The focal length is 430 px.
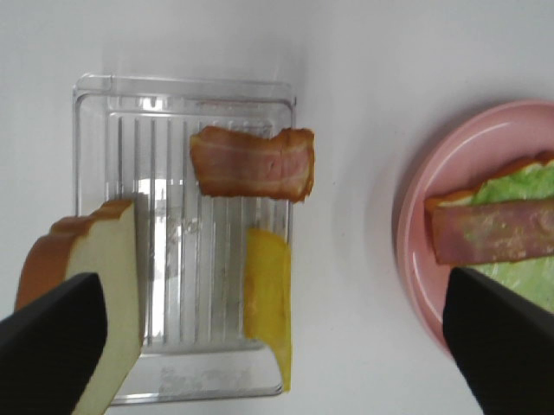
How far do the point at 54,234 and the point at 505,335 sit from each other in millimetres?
179

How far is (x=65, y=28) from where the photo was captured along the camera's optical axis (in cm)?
29.3

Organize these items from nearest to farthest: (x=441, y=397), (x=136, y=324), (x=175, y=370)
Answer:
(x=136, y=324)
(x=175, y=370)
(x=441, y=397)

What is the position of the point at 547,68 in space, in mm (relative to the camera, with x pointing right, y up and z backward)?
(220, 97, -348)

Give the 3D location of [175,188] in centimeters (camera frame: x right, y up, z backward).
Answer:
(-7.2, 0.0, -31.0)

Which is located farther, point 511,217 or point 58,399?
point 511,217

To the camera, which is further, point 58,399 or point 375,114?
point 375,114

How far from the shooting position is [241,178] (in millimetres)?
306

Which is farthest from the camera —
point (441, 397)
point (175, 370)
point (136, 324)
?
point (441, 397)

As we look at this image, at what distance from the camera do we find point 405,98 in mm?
332

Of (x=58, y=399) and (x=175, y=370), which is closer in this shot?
(x=58, y=399)

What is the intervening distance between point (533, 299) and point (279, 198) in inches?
8.35

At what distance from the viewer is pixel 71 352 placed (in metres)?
0.101

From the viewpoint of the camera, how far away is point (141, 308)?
12.21 inches

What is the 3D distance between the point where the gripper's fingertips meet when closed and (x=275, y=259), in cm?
17.0

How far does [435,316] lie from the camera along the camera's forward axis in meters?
0.338

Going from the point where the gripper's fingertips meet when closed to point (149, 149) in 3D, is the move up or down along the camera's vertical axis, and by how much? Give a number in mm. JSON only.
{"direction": "up", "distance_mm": 60}

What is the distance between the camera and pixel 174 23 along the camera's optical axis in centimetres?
30.4

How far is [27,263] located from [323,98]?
0.223 meters

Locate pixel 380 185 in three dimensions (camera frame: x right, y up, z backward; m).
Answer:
(0.082, 0.002, -0.334)

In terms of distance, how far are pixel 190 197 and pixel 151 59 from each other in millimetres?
101

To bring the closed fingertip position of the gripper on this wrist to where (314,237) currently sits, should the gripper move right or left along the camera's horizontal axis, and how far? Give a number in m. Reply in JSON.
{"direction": "right", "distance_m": 0.030}

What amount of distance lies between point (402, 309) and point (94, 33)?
1.006 ft

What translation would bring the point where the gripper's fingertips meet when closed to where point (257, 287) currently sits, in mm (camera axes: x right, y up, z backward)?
(-13, -40, -189)

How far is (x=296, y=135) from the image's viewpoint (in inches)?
9.87

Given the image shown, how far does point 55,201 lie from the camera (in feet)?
0.980

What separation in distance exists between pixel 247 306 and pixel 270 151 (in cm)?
11.6
